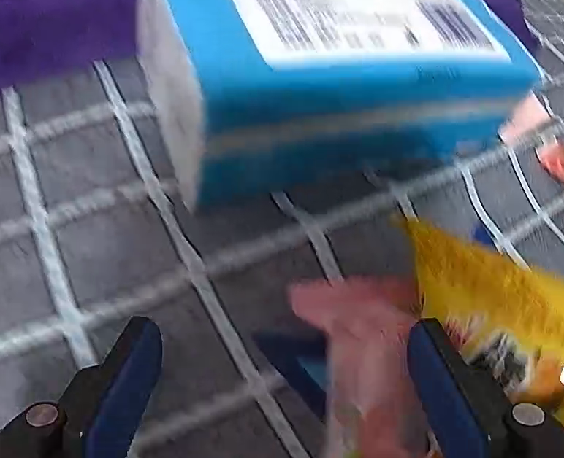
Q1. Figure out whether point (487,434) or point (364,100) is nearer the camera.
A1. point (487,434)

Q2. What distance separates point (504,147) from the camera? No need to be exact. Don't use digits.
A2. two hundred eleven millimetres

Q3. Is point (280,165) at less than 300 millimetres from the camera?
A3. yes

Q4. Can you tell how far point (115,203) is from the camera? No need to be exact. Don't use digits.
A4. one hundred forty-two millimetres

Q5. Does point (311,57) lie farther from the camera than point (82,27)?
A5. no

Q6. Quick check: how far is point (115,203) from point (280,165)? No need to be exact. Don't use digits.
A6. fifty-seven millimetres

